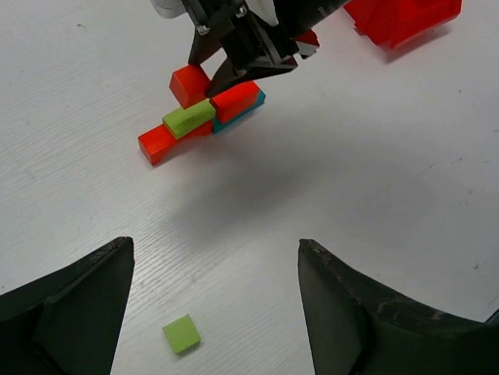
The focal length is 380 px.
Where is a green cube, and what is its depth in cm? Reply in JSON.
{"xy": [181, 334], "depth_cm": 33.6}
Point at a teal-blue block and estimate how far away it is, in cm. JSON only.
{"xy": [218, 127], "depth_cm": 41.7}
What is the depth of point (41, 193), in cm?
37.8
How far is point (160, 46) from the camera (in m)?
0.454
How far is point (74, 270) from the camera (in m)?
0.107
